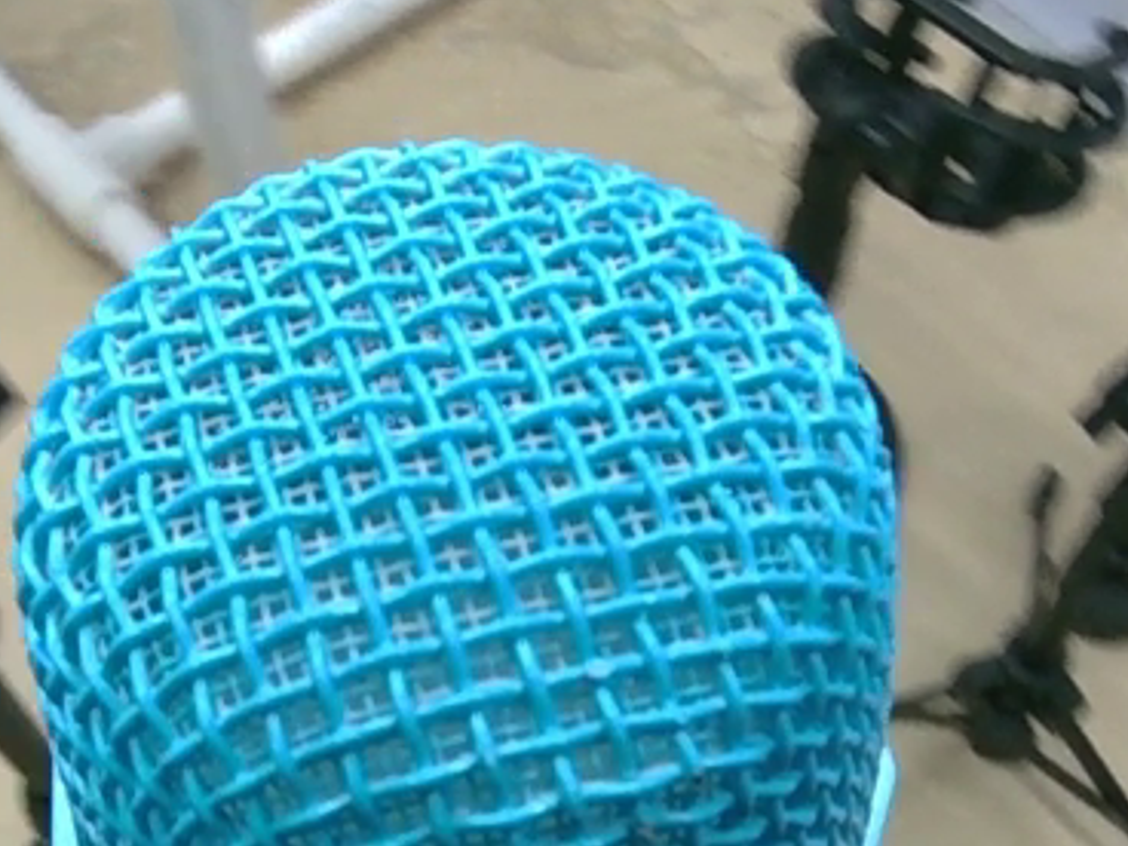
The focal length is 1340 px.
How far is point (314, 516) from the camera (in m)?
0.067
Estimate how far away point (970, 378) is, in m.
0.559
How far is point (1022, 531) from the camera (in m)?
0.525
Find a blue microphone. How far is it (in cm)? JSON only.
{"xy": [461, 498], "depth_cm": 6.8}
